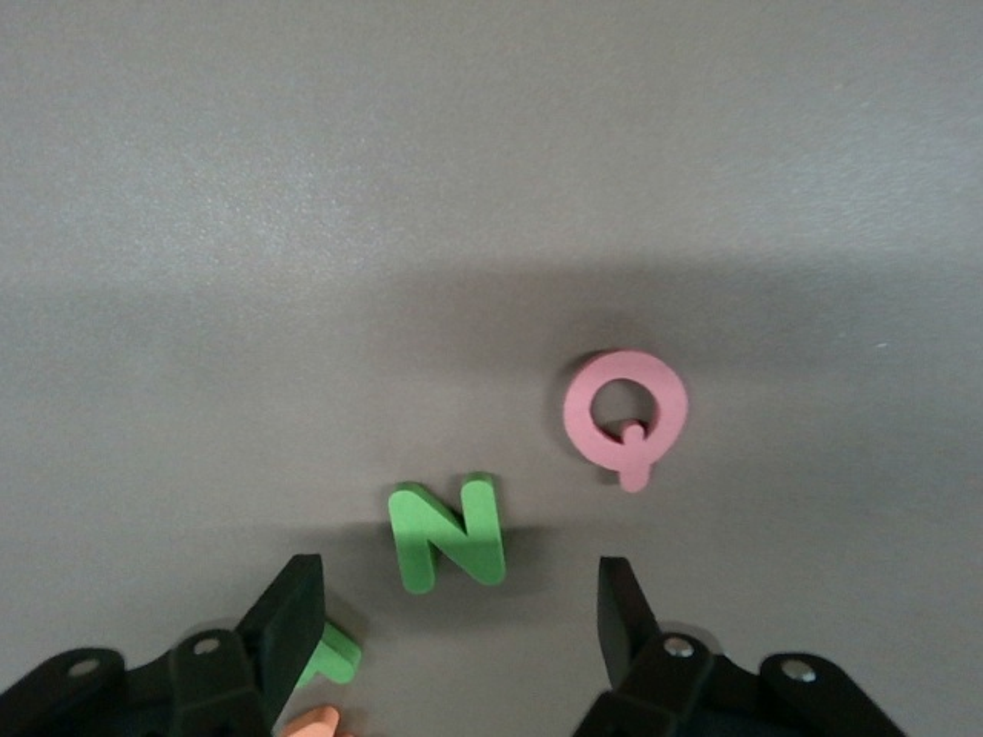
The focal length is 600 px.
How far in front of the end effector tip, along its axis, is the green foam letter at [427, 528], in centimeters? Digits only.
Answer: 0.5
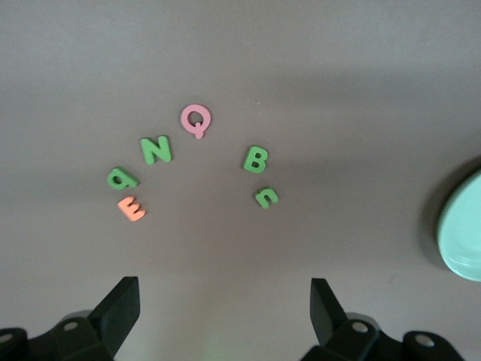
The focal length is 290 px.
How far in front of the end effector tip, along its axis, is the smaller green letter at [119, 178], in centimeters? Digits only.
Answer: 20.2
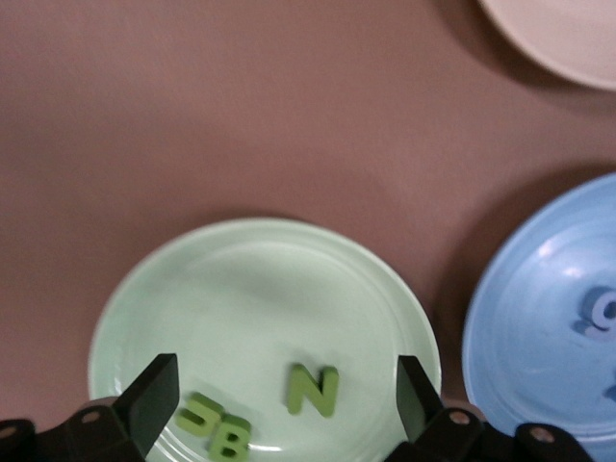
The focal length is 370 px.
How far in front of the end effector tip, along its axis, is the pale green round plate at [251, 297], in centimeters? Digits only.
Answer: 6.1
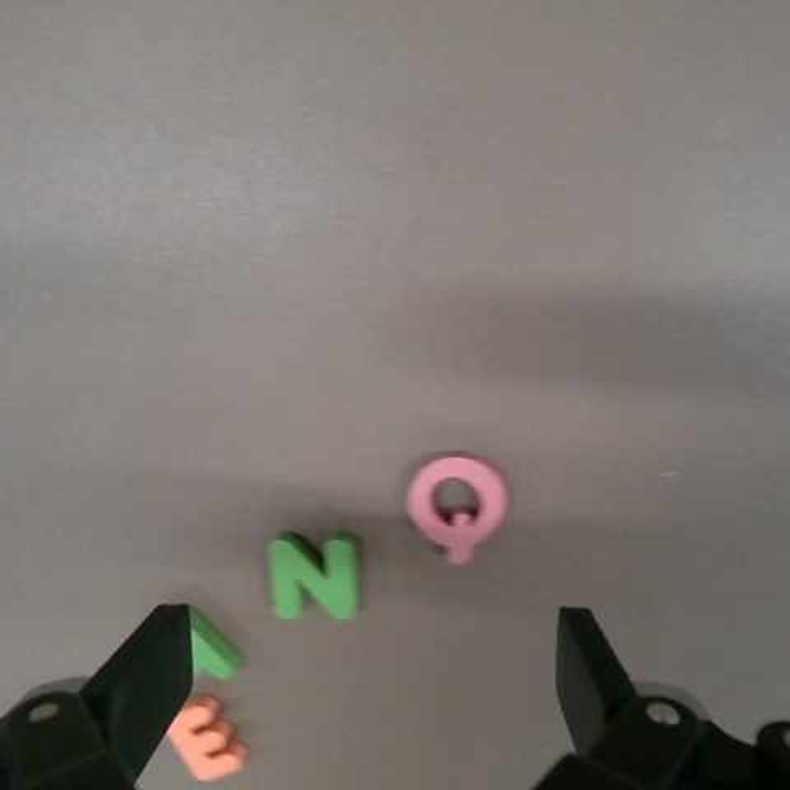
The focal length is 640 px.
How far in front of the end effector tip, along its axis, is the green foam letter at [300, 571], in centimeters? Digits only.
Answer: 6.7
